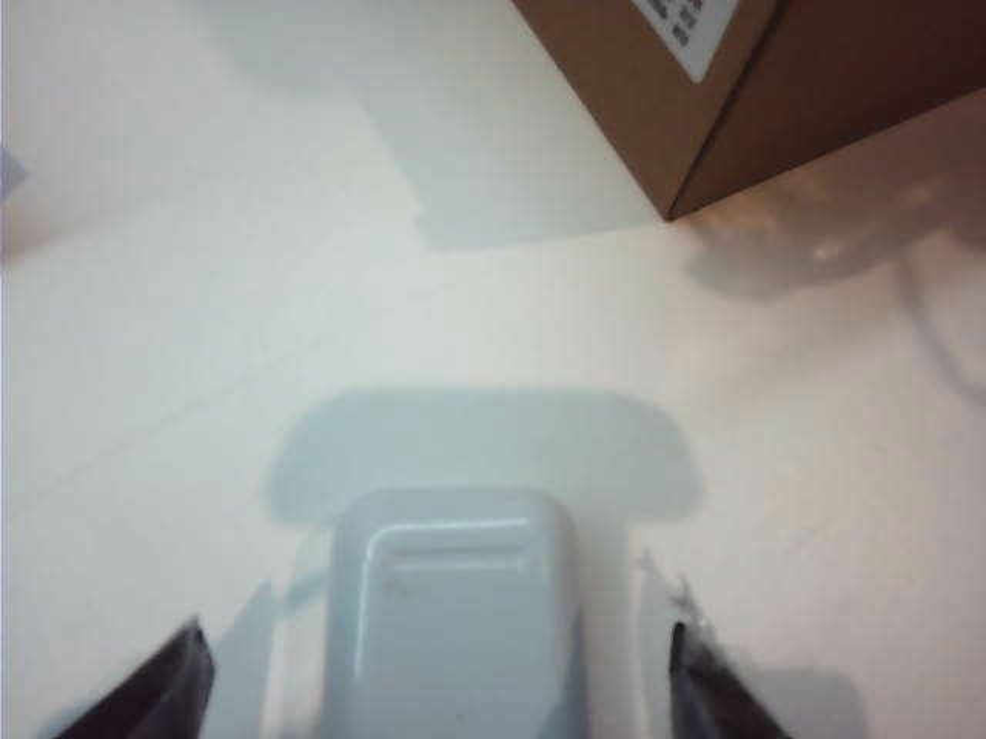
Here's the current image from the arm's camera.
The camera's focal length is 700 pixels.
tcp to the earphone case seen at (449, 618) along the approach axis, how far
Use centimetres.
1.4 cm
